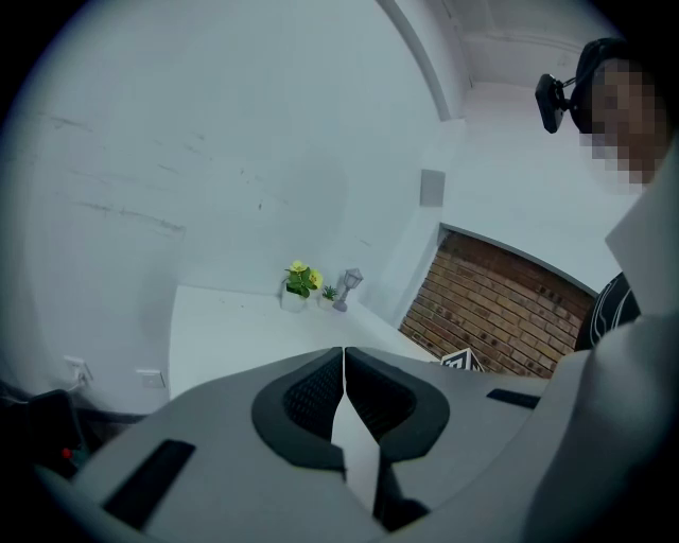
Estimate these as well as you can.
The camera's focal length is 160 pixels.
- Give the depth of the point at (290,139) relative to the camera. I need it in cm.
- The camera is 33.8 centimetres from the point at (290,139).
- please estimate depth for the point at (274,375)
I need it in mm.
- The camera is 62 millimetres from the point at (274,375).
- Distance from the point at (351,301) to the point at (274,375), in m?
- About 0.784 metres, straight-line.
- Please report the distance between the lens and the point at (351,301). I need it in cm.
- Depth: 83.2 centimetres.
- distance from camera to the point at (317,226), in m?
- 0.518 metres, roughly.
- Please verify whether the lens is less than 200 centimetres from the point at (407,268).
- Yes
